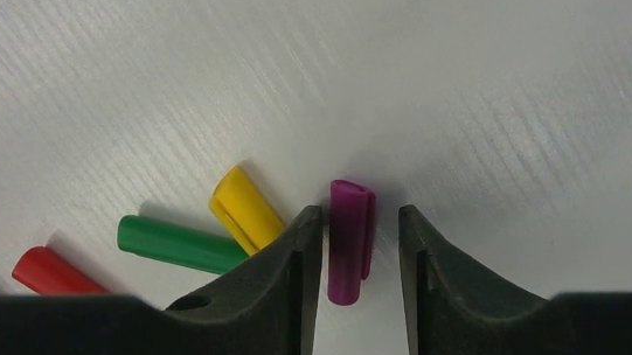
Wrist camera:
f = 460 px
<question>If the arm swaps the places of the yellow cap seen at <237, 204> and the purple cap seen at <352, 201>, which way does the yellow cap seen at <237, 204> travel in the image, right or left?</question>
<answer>Right</answer>
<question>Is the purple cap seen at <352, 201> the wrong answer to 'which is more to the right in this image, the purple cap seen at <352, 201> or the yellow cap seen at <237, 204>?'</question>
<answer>No</answer>
